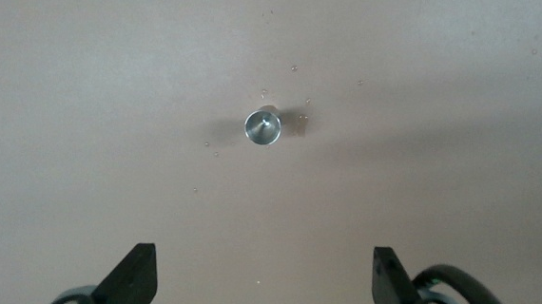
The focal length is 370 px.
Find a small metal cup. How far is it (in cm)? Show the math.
Position in the image: (262, 123)
Endpoints: (263, 106), (263, 144)
Size in pixels = 144 - 106 = 38 px
Real size ~ 6.3 cm
Distance from the camera = focal length * real size / size in pixels = 370 * 6.3 / 38 = 61.3 cm
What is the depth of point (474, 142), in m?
0.621
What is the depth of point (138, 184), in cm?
63.3
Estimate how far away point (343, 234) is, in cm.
64.5
